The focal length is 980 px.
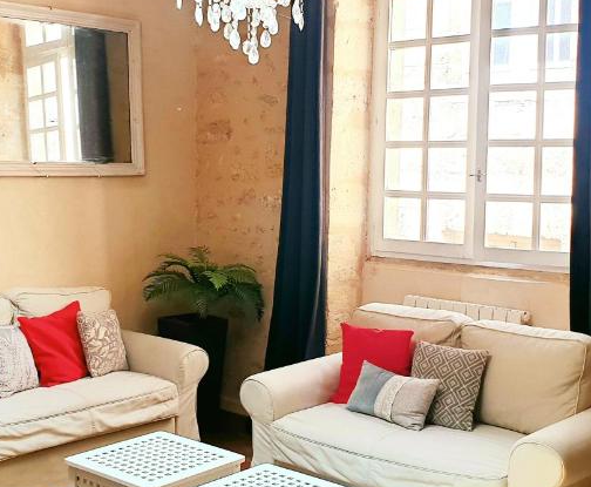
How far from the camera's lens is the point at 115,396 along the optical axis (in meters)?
4.50

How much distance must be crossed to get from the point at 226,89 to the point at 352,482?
2.67 m

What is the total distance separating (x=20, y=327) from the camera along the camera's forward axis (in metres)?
4.64

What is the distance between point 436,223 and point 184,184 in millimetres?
1639

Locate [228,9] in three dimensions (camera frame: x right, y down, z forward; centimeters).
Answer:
(-23, -81, 339)

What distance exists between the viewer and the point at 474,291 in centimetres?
472

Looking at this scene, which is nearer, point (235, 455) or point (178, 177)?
point (235, 455)

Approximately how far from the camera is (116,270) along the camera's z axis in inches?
217

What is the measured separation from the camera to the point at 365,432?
392 cm

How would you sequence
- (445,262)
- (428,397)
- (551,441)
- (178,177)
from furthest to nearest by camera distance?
(178,177)
(445,262)
(428,397)
(551,441)

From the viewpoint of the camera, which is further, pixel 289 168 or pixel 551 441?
pixel 289 168

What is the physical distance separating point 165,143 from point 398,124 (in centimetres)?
141

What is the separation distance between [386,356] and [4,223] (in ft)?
6.87

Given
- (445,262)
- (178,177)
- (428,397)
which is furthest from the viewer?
(178,177)

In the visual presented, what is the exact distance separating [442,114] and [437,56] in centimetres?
30

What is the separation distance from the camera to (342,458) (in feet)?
12.6

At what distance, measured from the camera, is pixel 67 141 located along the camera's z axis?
5.18m

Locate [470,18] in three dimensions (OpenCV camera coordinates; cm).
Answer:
(87, -111, 484)

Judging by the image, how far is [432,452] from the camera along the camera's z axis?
12.0 ft

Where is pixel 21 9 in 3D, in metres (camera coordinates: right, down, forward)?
(-1.38, -1.18, 4.94)

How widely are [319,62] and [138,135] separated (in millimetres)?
1172

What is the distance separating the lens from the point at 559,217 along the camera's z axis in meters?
4.56
